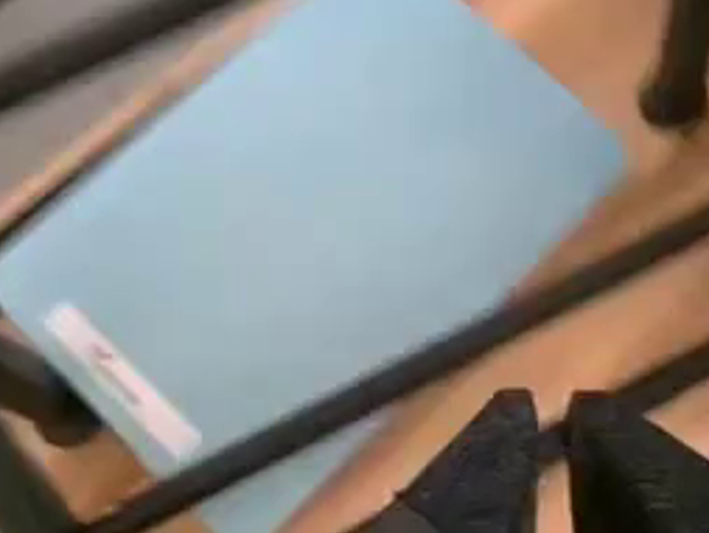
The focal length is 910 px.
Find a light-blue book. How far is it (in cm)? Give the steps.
Pixel: (332, 206)
Endpoints: (94, 407), (517, 48)
Size in pixels = √((517 − 94)² + (407 − 48)²) = 555 px
Actual size ≈ 23.0 cm
Distance = focal length × actual size / size in pixels = 910 × 23.0 / 555 = 37.7 cm
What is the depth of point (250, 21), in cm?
41.2
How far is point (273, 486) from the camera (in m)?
0.332
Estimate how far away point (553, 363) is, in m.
0.344
